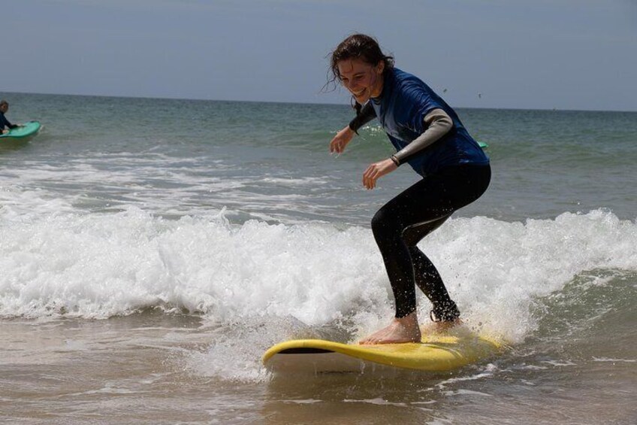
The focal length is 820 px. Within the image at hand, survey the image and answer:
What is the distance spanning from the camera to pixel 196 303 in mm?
6168

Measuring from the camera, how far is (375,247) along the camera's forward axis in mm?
7438

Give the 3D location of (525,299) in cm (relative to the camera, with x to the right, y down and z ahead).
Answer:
(161, 68, 638)

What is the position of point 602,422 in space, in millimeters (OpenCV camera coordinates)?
(1287, 951, 3723)

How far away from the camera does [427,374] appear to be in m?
4.40

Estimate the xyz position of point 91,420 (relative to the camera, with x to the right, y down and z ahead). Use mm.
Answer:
(-1001, 917, 3615)

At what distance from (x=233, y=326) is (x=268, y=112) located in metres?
52.4

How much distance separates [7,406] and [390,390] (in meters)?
1.85

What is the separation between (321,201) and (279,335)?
22.2 feet

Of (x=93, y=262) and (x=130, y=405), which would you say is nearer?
(x=130, y=405)

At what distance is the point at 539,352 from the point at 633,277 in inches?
94.1

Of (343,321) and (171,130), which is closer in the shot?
(343,321)

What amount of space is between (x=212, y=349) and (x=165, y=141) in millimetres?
18853

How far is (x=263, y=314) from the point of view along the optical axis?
19.9 ft

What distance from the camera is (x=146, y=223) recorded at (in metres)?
7.63

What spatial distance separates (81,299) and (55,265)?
60 centimetres

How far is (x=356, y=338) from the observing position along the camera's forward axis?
5.31 meters

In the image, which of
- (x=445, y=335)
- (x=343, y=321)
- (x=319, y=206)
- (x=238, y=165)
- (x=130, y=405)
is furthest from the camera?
(x=238, y=165)

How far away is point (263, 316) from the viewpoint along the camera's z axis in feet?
19.1

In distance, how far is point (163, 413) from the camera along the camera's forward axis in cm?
375

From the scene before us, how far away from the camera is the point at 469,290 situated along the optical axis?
6.50 meters

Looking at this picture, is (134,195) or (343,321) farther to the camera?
(134,195)

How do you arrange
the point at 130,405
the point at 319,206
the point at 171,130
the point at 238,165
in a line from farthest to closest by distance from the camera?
the point at 171,130 → the point at 238,165 → the point at 319,206 → the point at 130,405
